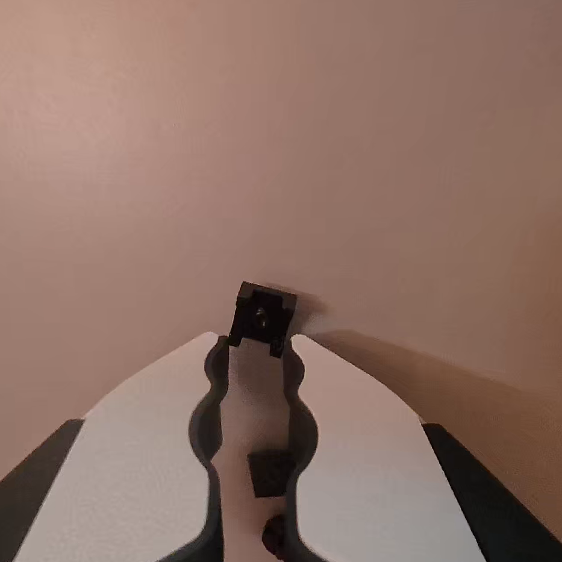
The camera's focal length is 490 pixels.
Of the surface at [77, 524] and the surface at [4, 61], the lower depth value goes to the surface at [77, 524].
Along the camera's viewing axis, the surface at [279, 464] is 15.3 centimetres out.
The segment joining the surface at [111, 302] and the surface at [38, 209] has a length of 3.4 centimetres.
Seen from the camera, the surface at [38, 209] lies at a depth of 15.0 centimetres.
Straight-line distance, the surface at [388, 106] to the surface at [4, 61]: 10.5 centimetres.
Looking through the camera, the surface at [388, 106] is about 14.0 centimetres away.
